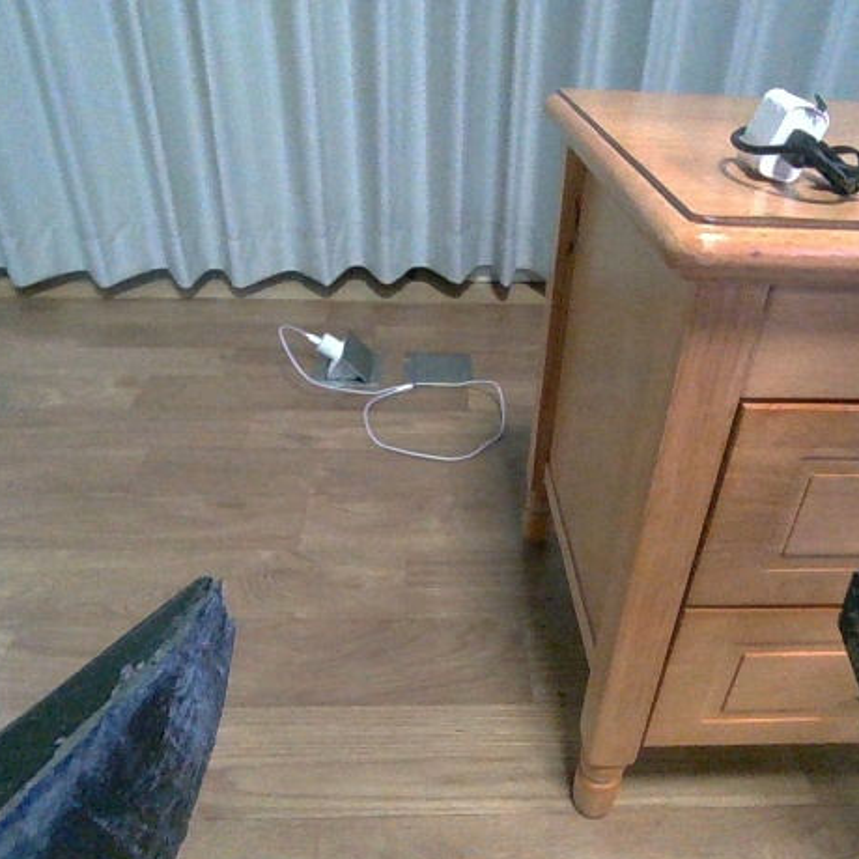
Which way is the charger at 777,127, left or right of the gripper jaws? Format: JSON

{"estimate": "right"}

How far forward along the tool axis does the charger at 777,127 sit relative to the gripper's fingertips? I need it in inches. Format: JSON

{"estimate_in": 13.2}

How far vertically does the charger at 777,127 sit from the gripper's forward line, in the gripper's own frame? I need it in inches. Format: JSON Count down as positive.

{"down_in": -1.1}

